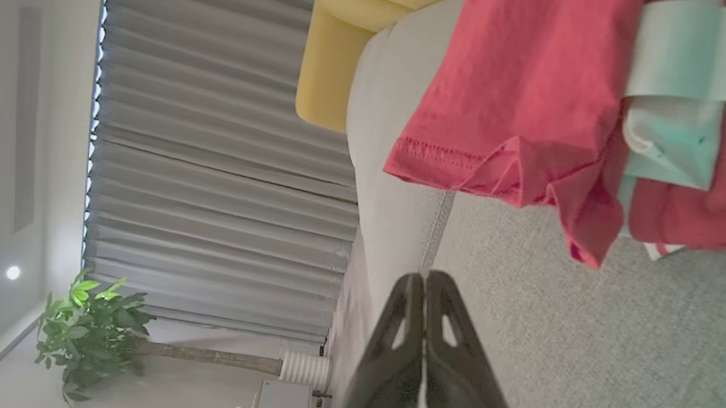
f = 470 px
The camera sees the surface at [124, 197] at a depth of 376 centimeters.
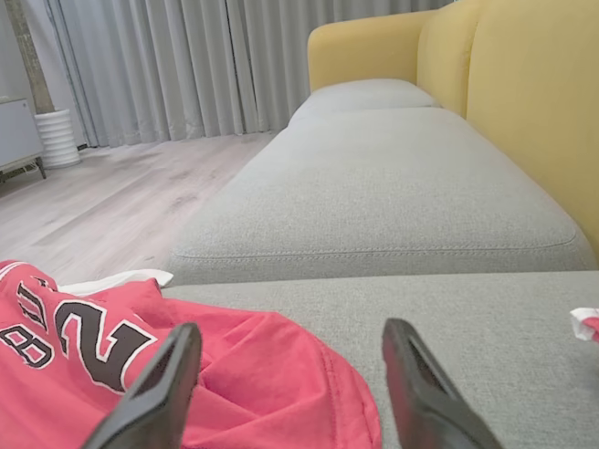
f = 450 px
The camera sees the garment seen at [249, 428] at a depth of 19 centimeters.
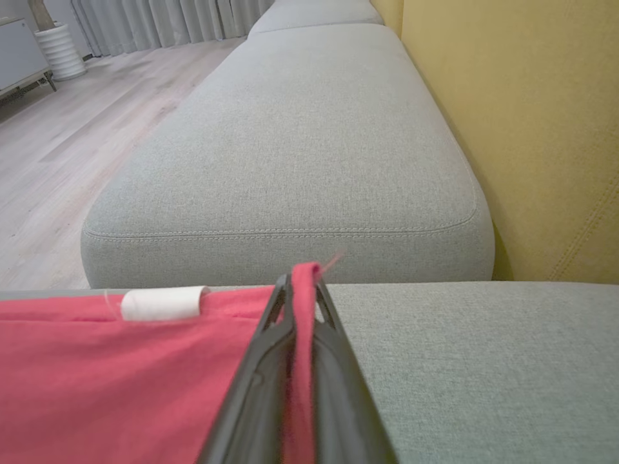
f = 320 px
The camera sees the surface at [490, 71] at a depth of 48 centimeters.
